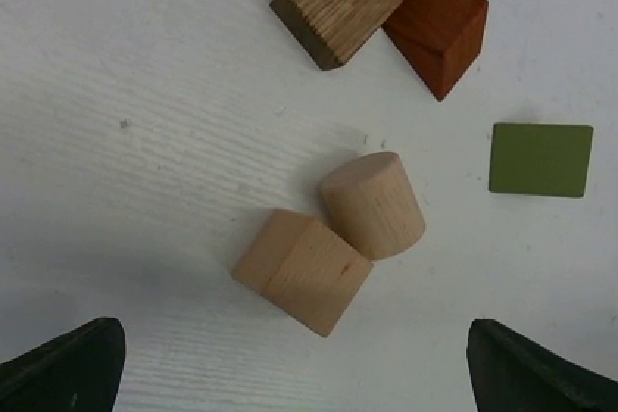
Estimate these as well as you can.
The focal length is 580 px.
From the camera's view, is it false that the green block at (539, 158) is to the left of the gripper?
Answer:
yes
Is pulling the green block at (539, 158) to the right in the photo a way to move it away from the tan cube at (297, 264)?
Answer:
yes
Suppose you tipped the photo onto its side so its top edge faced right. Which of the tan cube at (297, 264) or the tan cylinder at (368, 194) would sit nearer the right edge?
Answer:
the tan cylinder
